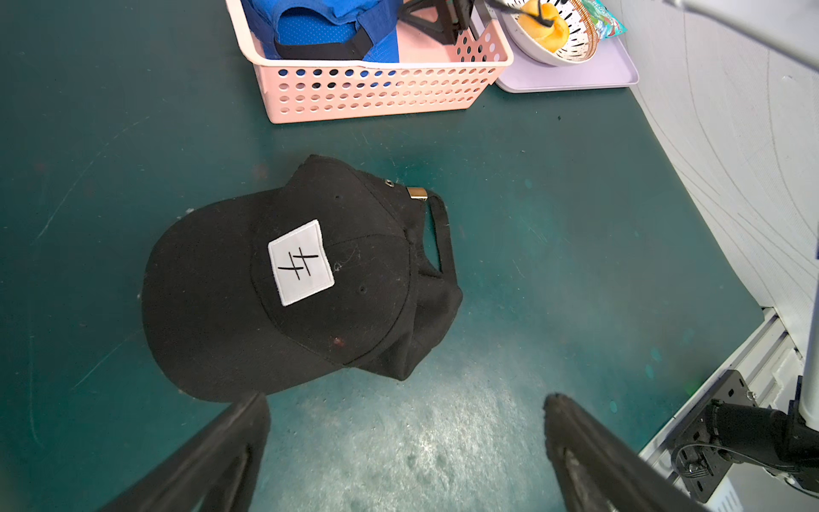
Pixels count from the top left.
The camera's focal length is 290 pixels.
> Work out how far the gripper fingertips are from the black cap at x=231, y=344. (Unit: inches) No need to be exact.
Approximately 7 in.
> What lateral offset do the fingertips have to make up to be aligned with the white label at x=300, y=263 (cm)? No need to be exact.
8 cm left.
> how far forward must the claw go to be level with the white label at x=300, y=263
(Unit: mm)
Approximately 121 mm.
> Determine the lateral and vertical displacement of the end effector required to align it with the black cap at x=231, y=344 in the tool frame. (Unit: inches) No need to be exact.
5 in left / 3 in down.
